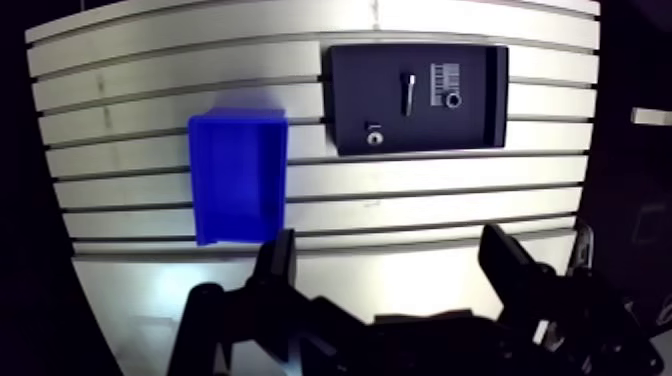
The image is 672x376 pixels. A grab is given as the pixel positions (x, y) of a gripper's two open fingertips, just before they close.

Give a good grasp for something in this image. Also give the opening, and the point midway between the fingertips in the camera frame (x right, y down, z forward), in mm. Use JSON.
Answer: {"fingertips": [[474, 81], [513, 87]], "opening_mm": 57, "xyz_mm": [210, -131, 420]}

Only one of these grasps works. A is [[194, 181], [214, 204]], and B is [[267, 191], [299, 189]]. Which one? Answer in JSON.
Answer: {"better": "B", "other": "finger_hits_object"}

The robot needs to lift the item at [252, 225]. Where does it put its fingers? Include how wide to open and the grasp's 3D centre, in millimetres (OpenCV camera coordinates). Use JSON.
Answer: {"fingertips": [[181, 182], [225, 186]], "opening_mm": 53, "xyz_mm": [-135, -8, 426]}

